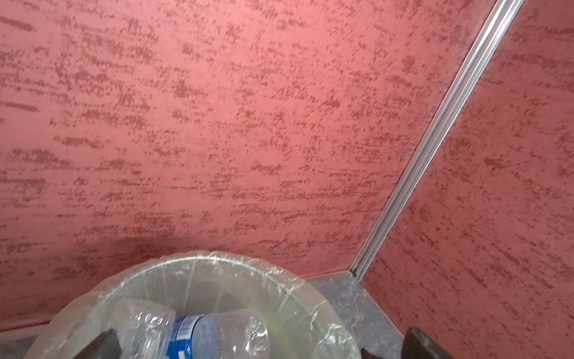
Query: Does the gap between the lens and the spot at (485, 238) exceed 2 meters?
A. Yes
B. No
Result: B. No
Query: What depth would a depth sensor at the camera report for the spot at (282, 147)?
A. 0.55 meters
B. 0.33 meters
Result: A. 0.55 meters
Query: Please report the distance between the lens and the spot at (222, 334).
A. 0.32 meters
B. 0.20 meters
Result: A. 0.32 meters
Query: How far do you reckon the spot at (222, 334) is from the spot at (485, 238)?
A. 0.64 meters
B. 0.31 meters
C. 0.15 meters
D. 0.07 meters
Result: A. 0.64 meters
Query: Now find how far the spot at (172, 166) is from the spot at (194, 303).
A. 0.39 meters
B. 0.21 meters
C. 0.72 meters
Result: B. 0.21 meters
